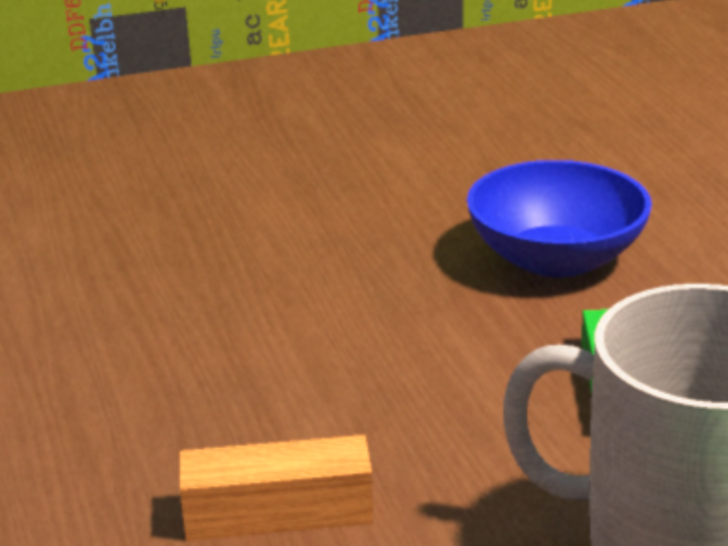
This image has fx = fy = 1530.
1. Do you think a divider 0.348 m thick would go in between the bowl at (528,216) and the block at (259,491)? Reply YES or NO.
NO
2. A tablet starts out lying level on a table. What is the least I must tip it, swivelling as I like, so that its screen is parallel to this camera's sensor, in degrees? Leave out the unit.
61
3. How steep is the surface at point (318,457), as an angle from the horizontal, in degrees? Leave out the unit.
0
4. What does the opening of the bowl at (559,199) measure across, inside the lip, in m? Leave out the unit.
0.092
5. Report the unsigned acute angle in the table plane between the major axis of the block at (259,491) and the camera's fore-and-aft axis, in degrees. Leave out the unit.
85
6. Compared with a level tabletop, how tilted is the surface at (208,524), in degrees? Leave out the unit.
90
